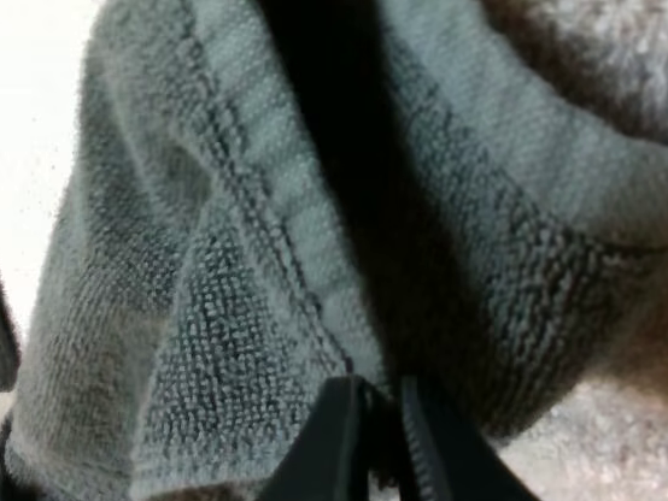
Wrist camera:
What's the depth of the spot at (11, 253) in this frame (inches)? ~13.9 inches.
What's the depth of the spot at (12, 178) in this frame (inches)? ~12.8 inches.
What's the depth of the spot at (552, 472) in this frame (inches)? ~5.7 inches.
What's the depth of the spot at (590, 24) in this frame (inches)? ~4.6 inches.
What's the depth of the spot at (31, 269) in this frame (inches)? ~13.4 inches.
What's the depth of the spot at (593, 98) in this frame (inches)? ~4.7 inches.
